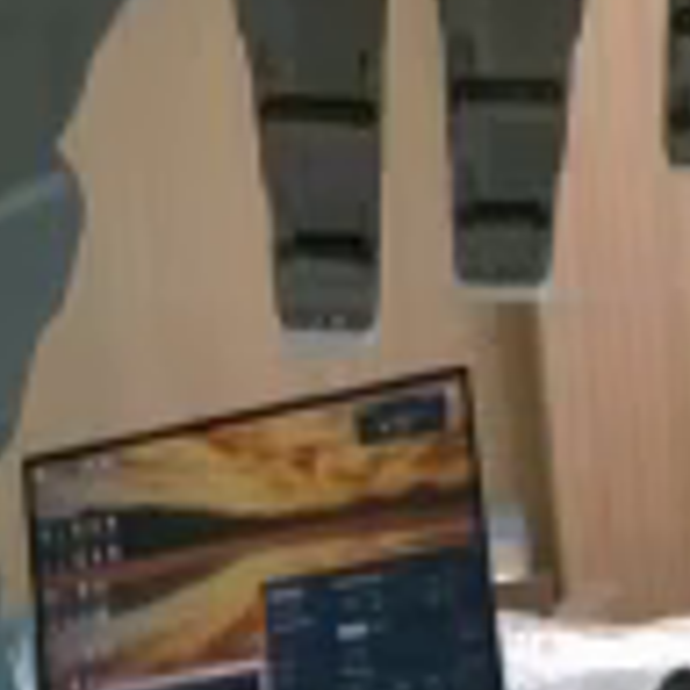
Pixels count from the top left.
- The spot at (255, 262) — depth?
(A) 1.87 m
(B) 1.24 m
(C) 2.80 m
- C
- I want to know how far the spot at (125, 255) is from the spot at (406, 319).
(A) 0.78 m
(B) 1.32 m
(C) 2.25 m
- A
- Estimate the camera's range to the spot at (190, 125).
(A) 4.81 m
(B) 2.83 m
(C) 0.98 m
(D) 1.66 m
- B
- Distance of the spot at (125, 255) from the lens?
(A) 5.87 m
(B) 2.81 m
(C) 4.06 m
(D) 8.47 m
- B
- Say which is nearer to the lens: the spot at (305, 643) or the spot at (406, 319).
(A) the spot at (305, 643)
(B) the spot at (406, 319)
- A
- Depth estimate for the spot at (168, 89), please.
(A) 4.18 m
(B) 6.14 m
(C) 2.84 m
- C
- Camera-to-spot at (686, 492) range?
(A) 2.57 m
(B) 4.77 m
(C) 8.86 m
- A
